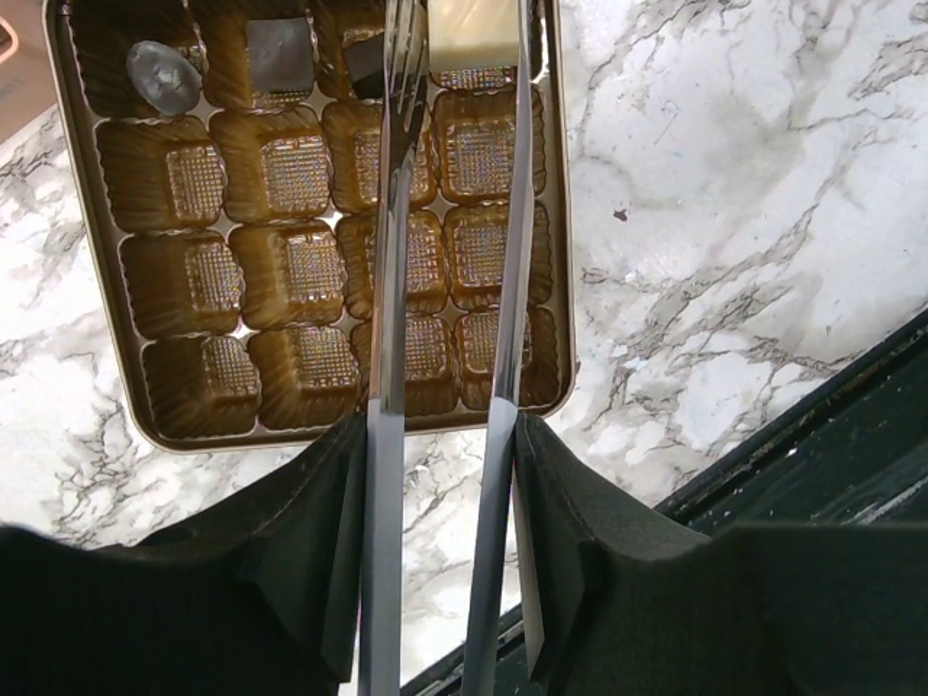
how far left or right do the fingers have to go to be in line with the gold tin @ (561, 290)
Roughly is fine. 44 mm to the right
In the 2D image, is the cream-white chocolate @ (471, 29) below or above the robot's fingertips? above
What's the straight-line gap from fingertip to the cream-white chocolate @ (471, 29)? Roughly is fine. 105 mm
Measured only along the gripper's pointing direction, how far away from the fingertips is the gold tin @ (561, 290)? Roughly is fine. 86 mm
